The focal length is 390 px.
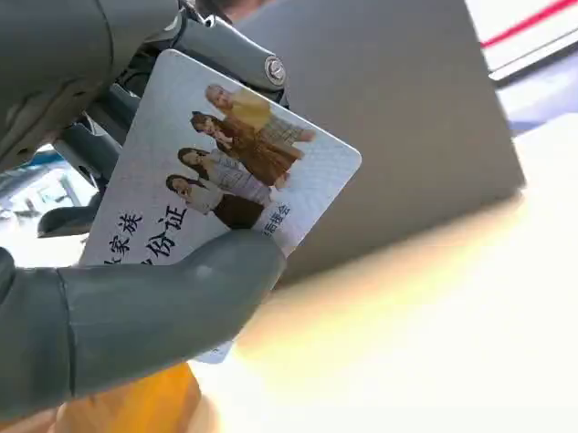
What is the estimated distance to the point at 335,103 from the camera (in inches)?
14.09

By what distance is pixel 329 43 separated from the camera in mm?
339

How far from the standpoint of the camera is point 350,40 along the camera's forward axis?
13.32 inches

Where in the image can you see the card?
(223, 180)

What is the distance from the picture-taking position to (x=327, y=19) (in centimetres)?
33.2

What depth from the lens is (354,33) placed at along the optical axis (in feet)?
1.103

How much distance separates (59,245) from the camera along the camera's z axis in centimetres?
67.6

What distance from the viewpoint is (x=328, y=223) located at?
0.408m
